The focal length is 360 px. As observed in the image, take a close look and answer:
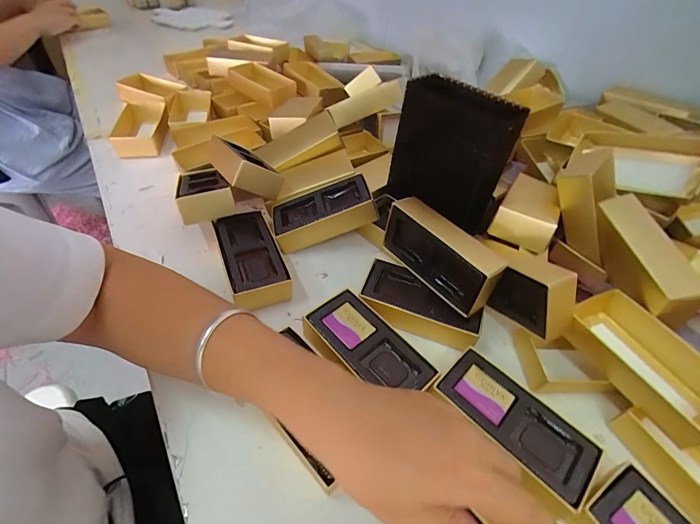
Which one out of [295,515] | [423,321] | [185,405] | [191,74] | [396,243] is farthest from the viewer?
[191,74]

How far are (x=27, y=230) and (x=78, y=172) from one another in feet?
3.01

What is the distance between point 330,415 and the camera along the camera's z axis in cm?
20.4

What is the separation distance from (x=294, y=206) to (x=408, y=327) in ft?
0.63

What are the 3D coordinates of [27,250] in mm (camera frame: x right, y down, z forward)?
(-187, -7, 207)

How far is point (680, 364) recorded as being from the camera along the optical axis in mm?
287

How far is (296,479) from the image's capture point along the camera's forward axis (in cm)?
25.5

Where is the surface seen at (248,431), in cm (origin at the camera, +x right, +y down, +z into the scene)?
(-7.8, 13.1, 27.5)

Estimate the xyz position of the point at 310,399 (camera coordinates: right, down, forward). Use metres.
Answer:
(-0.023, 0.081, 0.209)

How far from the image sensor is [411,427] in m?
0.20

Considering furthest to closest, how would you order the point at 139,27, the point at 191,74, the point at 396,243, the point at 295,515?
1. the point at 139,27
2. the point at 191,74
3. the point at 396,243
4. the point at 295,515

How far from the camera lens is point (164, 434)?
27.1cm

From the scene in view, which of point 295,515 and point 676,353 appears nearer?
point 295,515

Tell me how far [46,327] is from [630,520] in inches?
15.12

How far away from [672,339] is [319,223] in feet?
1.08

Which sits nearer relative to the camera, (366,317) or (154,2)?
(366,317)

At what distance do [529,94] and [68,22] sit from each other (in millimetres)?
1045

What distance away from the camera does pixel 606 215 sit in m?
0.35

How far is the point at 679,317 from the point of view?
29.1cm

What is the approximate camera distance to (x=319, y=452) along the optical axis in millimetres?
195

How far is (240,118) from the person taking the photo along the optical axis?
56.4 cm

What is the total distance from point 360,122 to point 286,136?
0.458 ft

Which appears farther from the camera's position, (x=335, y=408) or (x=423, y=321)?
(x=423, y=321)
